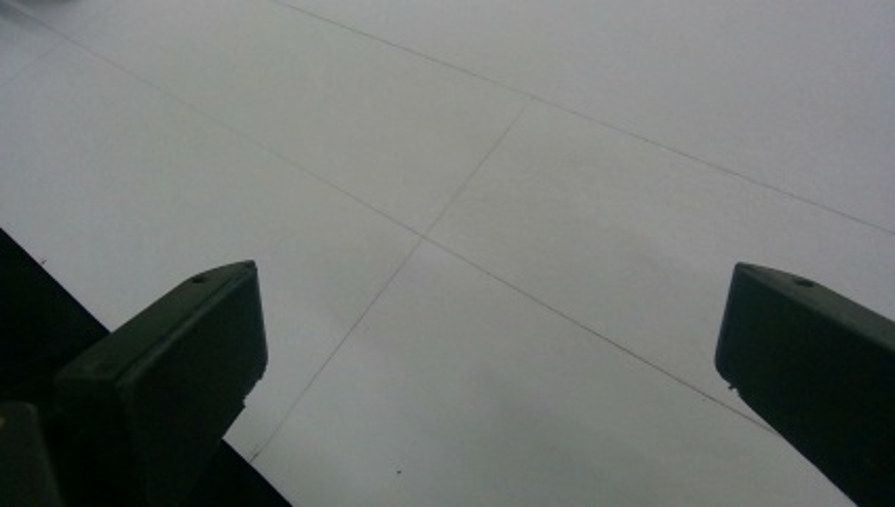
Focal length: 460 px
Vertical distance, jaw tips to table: 69mm
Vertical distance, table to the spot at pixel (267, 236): 0mm
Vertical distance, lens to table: 173mm
